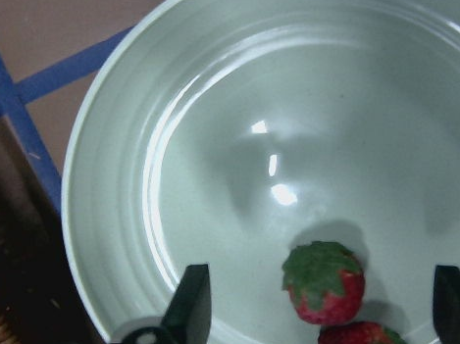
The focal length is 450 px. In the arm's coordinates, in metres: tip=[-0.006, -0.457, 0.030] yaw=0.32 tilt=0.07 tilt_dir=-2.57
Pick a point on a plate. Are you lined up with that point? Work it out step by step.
Plate: at (349, 96)
Where the gripper would land: (310, 287)
Offset right in the image ≈ 0.016 m
Offset up in the image ≈ 0.071 m
Image right, in the arm's axes = (cos(yaw), sin(yaw)) = (cos(0.32), sin(0.32)) = (0.949, 0.315)
Image up, in the arm's axes = (-sin(yaw), cos(yaw)) = (-0.315, 0.949)
Move = offset right × image right + offset up × image up = 0.016 × (0.949, 0.315) + 0.071 × (-0.315, 0.949) = (-0.007, 0.072) m
Goal = tip + move = (-0.006, -0.457) + (-0.007, 0.072) = (-0.013, -0.385) m
Length of the move = √((-0.007)² + 0.072²) = 0.072 m
Lined up (within 0.02 m)? 0.072 ≥ 0.02, so no
